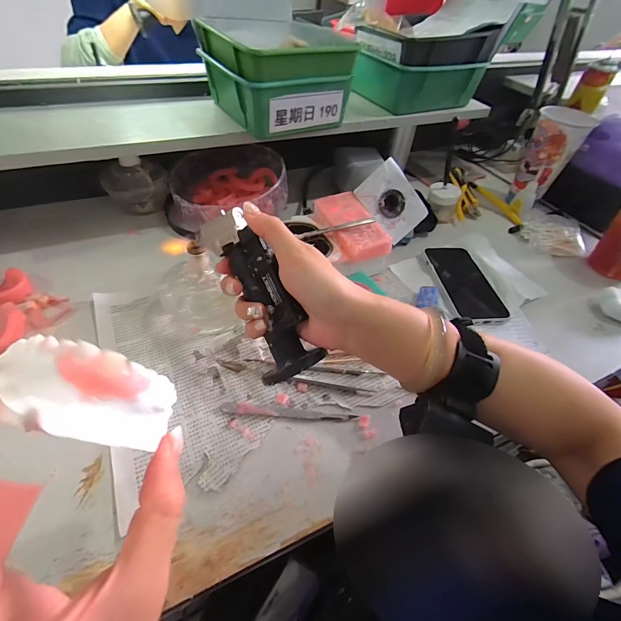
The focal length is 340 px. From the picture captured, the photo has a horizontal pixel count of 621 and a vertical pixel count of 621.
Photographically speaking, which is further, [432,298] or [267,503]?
[432,298]

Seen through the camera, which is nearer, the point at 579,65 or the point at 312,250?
the point at 312,250

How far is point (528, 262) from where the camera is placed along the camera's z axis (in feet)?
1.872

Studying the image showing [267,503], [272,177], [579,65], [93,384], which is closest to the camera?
[93,384]

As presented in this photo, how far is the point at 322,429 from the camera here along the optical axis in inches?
12.94

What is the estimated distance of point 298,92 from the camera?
41.6 centimetres

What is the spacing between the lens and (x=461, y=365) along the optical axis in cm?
26.4

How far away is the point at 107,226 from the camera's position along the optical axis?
1.714 ft

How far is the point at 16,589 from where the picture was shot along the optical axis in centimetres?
13.6

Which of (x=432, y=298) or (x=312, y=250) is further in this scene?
(x=432, y=298)

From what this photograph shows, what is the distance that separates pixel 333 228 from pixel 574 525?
1.261 ft

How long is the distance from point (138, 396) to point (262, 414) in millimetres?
211

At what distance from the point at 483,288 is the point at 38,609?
52.0 centimetres

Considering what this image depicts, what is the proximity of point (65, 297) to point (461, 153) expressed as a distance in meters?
0.873

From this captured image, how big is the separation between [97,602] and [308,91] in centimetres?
49.1

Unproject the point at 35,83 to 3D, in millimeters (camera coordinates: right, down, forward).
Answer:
(-379, -312, 462)

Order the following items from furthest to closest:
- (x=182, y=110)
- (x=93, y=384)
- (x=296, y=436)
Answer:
(x=182, y=110) > (x=296, y=436) > (x=93, y=384)

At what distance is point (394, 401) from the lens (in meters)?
0.354

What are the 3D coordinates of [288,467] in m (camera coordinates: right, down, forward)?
(-0.020, 0.140, 0.300)

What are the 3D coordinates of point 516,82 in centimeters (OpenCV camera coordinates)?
(48.2, -53.5, 78.7)

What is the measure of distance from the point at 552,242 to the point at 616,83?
20.89 inches

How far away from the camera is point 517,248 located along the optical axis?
58.4 centimetres

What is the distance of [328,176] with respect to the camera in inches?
25.49
